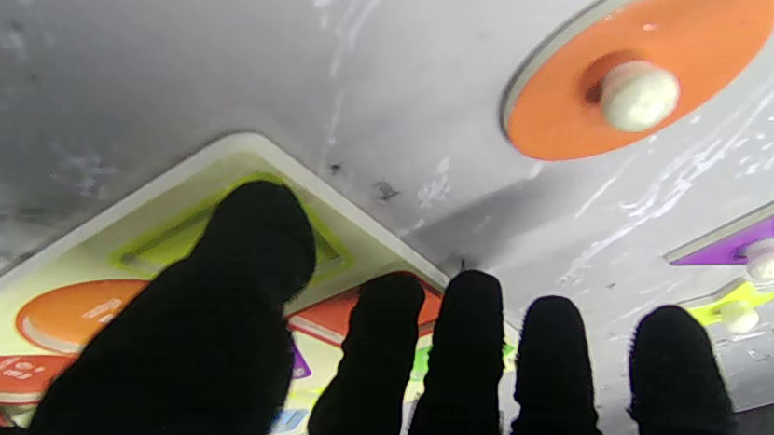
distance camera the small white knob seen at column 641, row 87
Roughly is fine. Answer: Around 4 in.
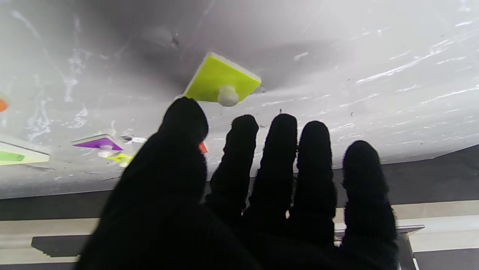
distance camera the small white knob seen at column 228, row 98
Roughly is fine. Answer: Around 5 in.
